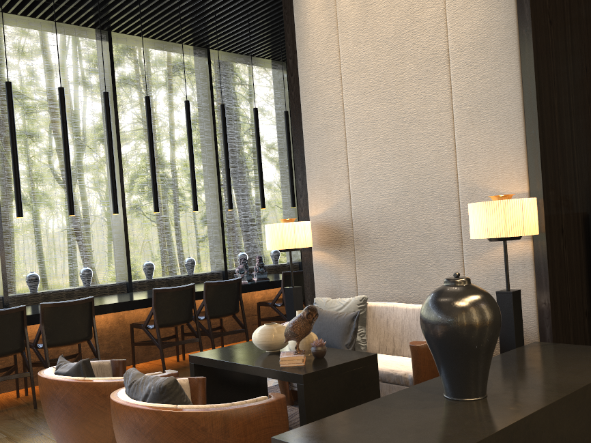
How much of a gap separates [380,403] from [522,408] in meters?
0.52

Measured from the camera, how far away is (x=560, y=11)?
3.94 m

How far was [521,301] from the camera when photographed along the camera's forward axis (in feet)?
11.6

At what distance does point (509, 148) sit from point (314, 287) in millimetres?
2017

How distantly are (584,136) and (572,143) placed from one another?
0.19 m

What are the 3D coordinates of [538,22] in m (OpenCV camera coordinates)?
(1.45, -1.18, 3.72)

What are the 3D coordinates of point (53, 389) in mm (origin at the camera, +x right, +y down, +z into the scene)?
(-1194, 828, 2911)

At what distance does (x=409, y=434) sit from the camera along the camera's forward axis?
6.53 feet

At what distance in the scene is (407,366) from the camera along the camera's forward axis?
3.72 m

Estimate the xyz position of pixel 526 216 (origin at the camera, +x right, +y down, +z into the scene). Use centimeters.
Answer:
(128, -3, 339)

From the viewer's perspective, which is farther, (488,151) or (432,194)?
(432,194)

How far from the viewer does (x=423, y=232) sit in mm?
4289

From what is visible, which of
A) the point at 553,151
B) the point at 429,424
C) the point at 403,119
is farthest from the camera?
the point at 403,119

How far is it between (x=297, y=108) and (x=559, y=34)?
2.09 meters

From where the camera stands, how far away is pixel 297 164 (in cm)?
518

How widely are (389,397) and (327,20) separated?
3356mm

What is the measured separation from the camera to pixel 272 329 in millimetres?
3571

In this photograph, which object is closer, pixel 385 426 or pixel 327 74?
pixel 385 426

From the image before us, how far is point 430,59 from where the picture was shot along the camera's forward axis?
4200 millimetres

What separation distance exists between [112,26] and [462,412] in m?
6.84

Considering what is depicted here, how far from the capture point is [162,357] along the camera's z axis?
5.50 metres

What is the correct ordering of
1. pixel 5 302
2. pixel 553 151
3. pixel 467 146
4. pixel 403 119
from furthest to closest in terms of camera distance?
1. pixel 5 302
2. pixel 403 119
3. pixel 467 146
4. pixel 553 151

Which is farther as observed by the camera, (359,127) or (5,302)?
(5,302)
